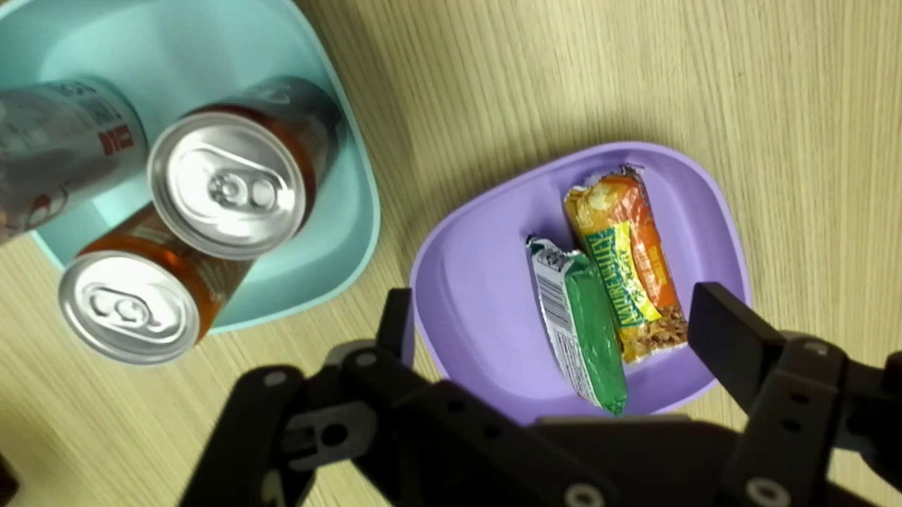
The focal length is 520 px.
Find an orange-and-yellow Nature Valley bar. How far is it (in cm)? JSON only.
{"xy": [627, 264], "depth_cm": 28.5}
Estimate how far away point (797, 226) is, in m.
0.32
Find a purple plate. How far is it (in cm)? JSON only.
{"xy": [487, 310], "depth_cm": 33.9}
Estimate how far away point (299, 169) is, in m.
0.19
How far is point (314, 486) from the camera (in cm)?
41.1
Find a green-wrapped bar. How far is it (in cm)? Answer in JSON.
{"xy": [590, 327], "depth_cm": 29.2}
